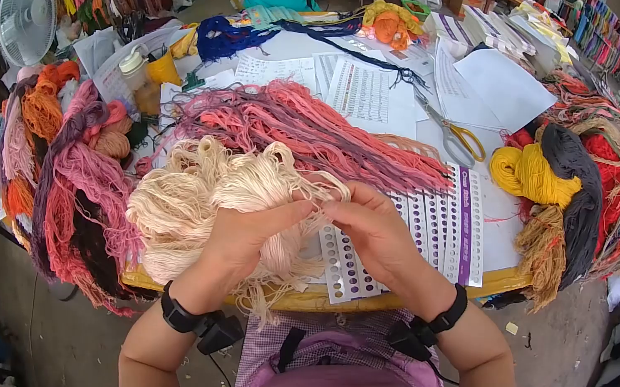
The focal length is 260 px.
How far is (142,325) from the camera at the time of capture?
233 millimetres

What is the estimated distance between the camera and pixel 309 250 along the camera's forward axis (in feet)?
1.300

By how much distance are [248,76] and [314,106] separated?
21.5cm

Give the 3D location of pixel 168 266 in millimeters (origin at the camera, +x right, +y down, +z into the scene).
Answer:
(-202, 109, 319)

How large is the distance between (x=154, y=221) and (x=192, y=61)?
0.603m

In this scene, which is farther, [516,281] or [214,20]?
[214,20]

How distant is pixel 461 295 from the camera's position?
254 mm

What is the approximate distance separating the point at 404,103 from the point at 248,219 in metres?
0.474

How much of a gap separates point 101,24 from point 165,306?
121.69 inches

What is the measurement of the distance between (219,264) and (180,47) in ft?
2.445

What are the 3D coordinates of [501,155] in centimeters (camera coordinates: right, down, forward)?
(39.0, -6.9, 41.3)

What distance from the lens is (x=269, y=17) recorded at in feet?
2.438

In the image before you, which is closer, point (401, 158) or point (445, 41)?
point (401, 158)

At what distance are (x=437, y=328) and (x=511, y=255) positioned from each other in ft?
0.851

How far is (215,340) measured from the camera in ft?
0.795

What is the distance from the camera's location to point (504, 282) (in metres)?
0.340

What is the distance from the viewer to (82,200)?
363 mm

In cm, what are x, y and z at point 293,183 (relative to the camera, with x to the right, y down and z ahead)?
(-1.6, -1.0, 25.9)

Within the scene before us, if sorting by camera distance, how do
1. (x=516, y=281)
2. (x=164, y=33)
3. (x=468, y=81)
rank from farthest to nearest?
(x=468, y=81), (x=164, y=33), (x=516, y=281)

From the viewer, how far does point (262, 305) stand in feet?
1.133

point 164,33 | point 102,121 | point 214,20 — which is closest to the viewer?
point 102,121

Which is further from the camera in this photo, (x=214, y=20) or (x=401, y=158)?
(x=214, y=20)

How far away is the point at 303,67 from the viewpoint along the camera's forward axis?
610 mm
